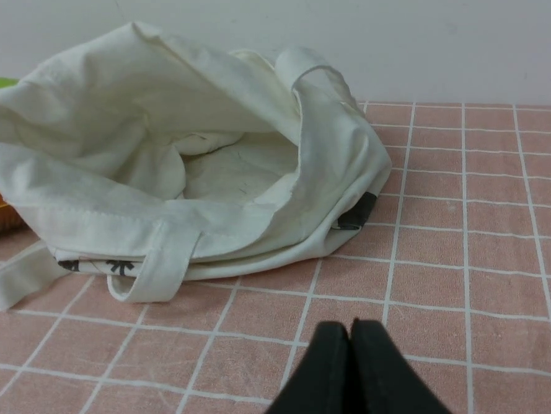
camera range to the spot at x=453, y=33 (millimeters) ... 506
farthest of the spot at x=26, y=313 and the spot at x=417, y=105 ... spot at x=417, y=105
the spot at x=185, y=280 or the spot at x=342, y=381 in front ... spot at x=342, y=381
